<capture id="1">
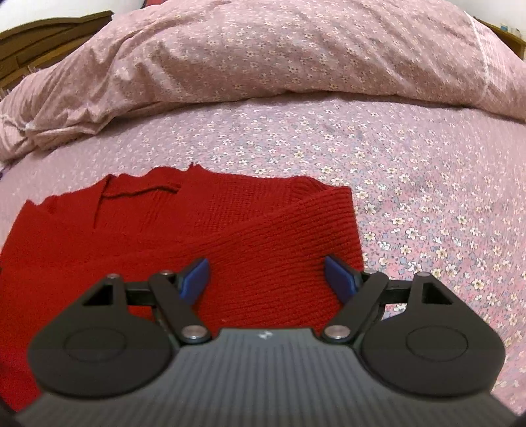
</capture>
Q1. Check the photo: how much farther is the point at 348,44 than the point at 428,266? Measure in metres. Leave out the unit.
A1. 0.166

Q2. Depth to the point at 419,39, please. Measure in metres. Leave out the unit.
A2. 0.307

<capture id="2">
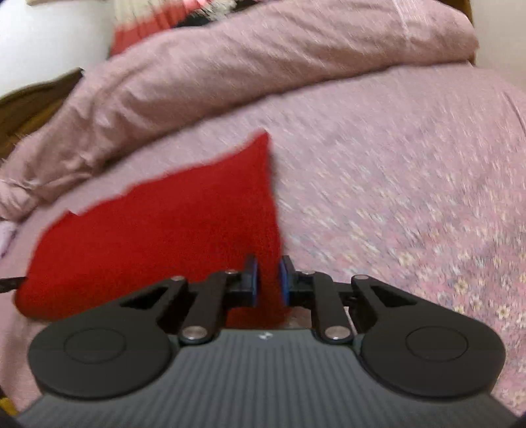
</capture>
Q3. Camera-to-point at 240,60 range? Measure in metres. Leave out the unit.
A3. 0.423

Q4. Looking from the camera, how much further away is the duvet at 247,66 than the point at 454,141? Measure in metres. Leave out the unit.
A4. 0.210

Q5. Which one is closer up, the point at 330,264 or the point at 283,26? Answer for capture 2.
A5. point at 330,264

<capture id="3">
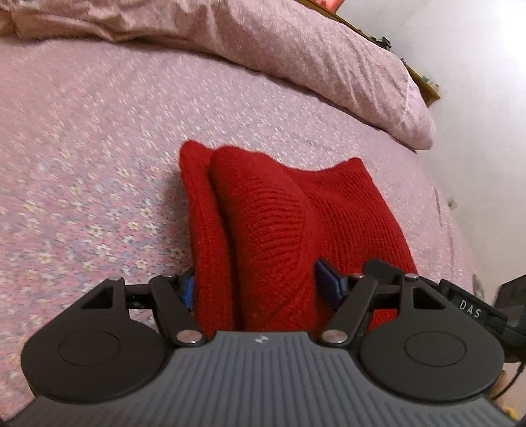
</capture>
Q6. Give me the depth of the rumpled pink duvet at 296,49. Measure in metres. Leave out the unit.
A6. 0.475

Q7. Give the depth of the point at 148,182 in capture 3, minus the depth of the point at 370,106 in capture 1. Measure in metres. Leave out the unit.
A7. -0.123

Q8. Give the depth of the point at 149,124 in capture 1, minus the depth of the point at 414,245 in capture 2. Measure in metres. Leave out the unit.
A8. 0.247

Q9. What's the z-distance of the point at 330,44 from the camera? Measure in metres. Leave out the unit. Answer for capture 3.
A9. 0.521

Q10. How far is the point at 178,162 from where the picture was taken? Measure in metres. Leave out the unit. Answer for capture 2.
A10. 0.392

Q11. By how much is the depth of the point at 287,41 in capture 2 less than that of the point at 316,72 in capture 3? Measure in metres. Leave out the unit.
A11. 0.110

